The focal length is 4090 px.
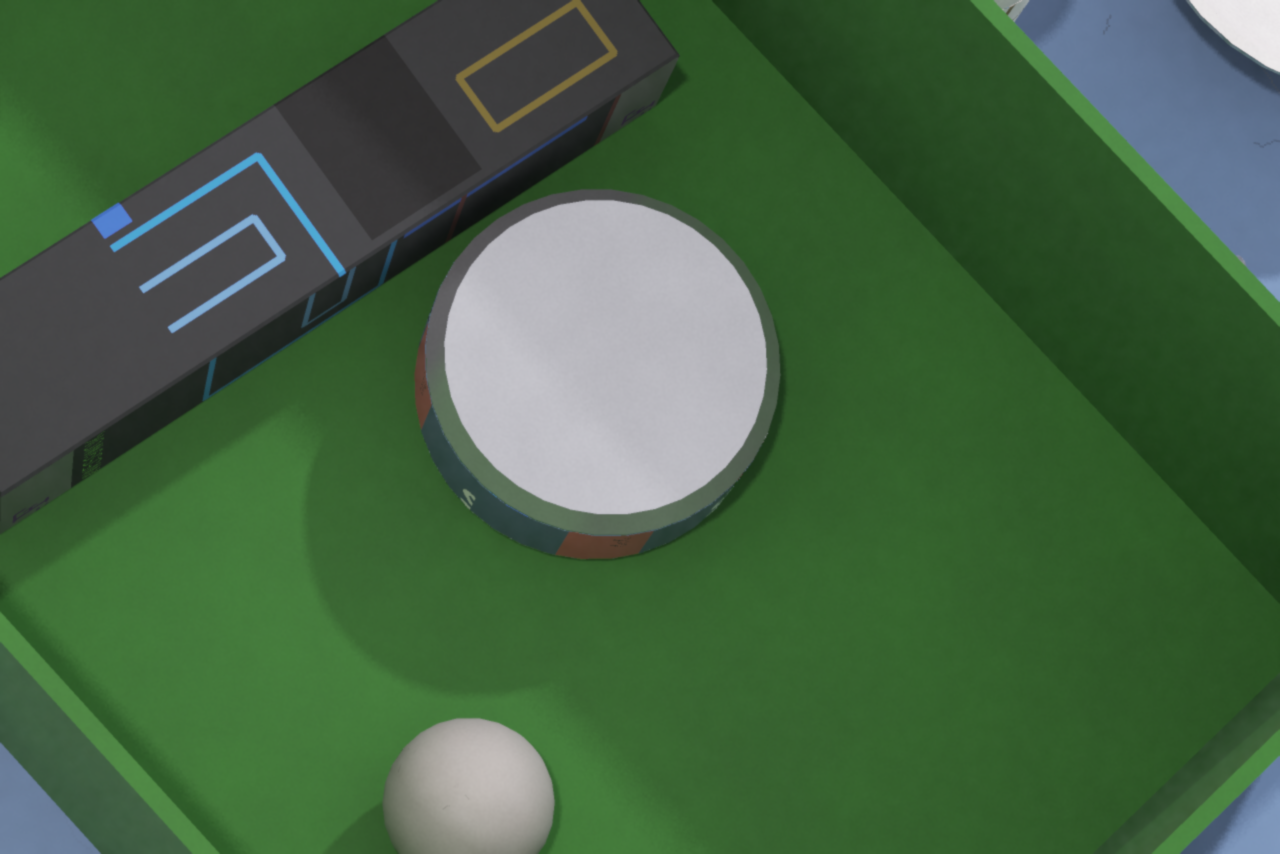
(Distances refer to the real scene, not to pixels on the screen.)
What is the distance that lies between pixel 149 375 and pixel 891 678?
19.5 cm

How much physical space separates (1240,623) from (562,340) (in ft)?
0.610

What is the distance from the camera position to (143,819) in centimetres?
86.1

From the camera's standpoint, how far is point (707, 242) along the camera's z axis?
38.43 inches

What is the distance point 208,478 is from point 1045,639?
0.681 feet

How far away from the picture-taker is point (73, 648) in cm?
96.4

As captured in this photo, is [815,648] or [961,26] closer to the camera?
[961,26]

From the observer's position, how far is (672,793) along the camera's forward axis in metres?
0.978

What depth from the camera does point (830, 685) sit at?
0.990m

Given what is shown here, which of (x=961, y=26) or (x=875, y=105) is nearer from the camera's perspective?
(x=961, y=26)

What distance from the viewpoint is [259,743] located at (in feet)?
3.167

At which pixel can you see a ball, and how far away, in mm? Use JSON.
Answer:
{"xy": [468, 792], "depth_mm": 930}

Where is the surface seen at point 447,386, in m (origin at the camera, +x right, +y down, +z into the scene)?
(-0.045, -0.009, 0.958)

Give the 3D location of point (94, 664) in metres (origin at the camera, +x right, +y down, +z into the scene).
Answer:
(-0.129, 0.056, 0.964)

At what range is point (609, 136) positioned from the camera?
1.016 metres

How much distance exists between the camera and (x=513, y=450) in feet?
3.137

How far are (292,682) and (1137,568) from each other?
0.211 metres
